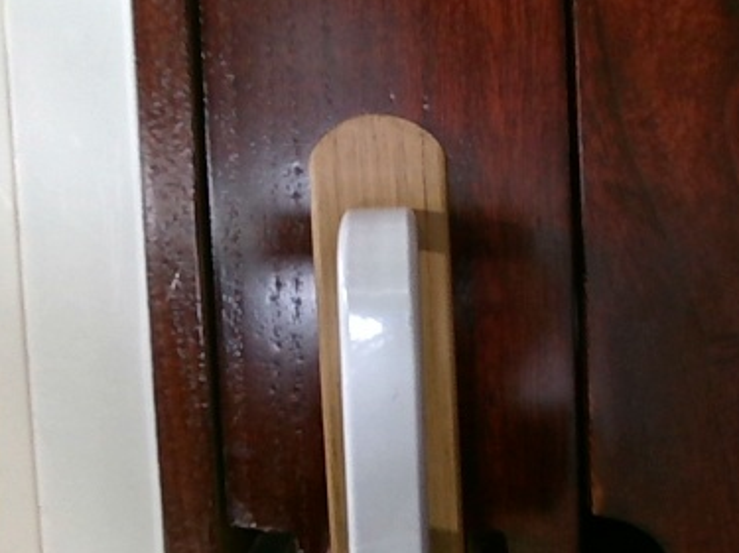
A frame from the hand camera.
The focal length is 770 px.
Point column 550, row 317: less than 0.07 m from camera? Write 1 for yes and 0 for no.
0
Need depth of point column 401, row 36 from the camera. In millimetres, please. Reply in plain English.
Point column 401, row 36 sits 164 mm from the camera.
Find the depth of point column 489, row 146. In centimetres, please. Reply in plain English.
The camera is separated from point column 489, row 146 by 16.4 cm.
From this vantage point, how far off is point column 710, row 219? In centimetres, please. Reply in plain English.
From where the picture was taken, point column 710, row 219 is about 15.9 cm away.
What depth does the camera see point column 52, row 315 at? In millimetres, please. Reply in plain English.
The camera sees point column 52, row 315 at a depth of 175 mm.
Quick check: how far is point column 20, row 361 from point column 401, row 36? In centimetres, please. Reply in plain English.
The direct distance between point column 20, row 361 and point column 401, row 36 works out to 11.1 cm.
